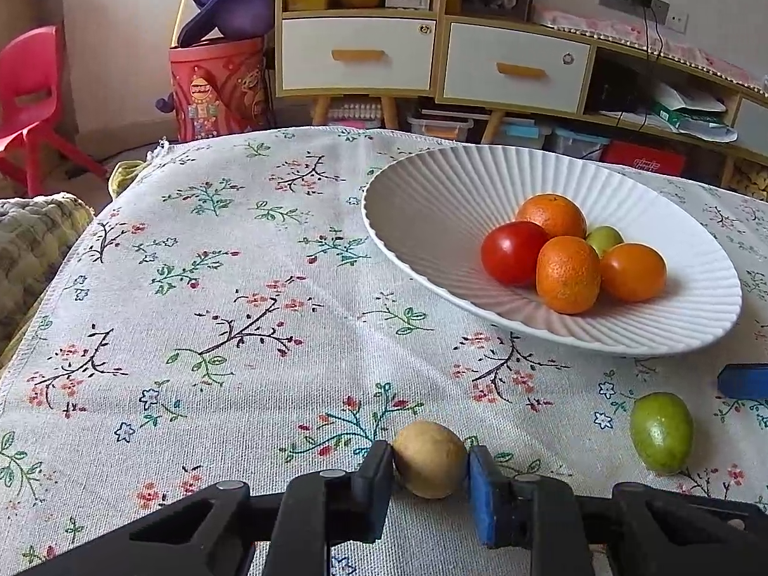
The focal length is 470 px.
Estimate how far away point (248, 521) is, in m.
0.090
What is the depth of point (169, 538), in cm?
7.5
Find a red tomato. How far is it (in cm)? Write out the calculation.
Location: (512, 252)
Edges: (501, 284), (522, 220)
Apparent size = √((522 − 501)² + (284 − 220)²) = 67 px
Real size ≈ 3.5 cm
Distance = focal length × real size / apparent size = 470 × 3.5 / 67 = 24.6 cm
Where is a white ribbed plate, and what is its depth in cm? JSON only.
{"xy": [418, 211], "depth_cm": 25.5}
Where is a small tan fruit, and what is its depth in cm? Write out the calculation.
Location: (429, 458)
Edges: (424, 420), (439, 499)
Apparent size = √((439 − 424)² + (499 − 420)²) = 80 px
Real size ≈ 2.6 cm
Distance = focal length × real size / apparent size = 470 × 2.6 / 80 = 15.3 cm
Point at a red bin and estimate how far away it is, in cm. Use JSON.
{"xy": [219, 87], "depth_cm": 94.2}
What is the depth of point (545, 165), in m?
0.311
